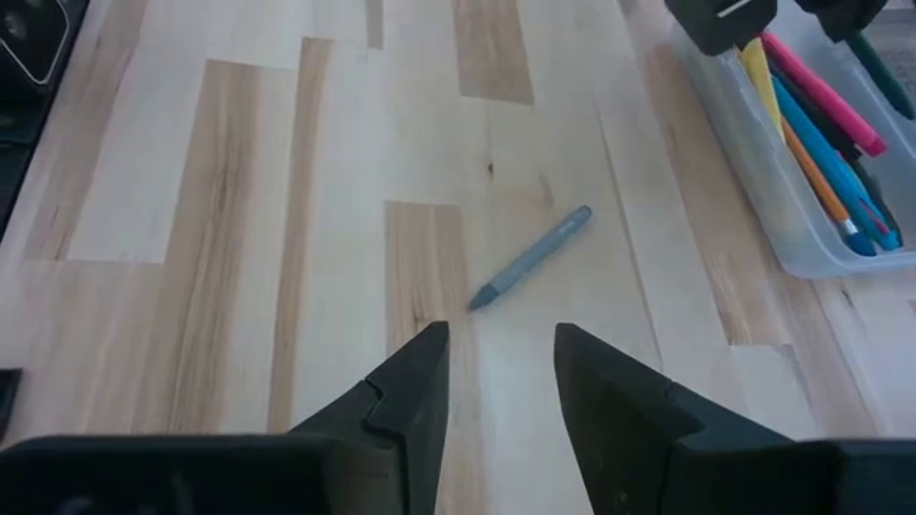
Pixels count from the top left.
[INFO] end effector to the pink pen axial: 23.8 centimeters
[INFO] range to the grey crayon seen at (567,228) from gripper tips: 14.5 centimeters
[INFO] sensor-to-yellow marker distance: 29.8 centimeters
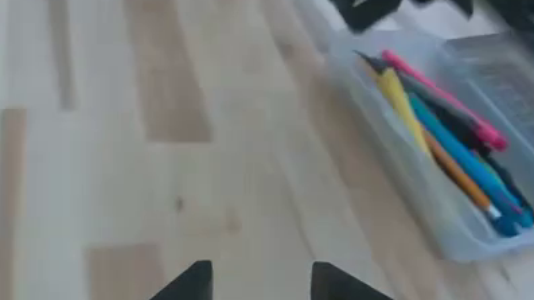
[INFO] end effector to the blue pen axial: 20.6 centimeters
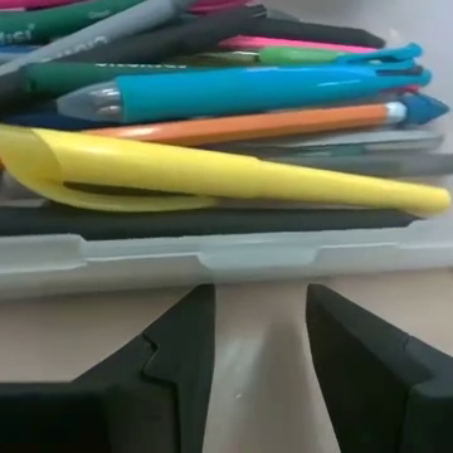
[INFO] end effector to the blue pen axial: 3.5 centimeters
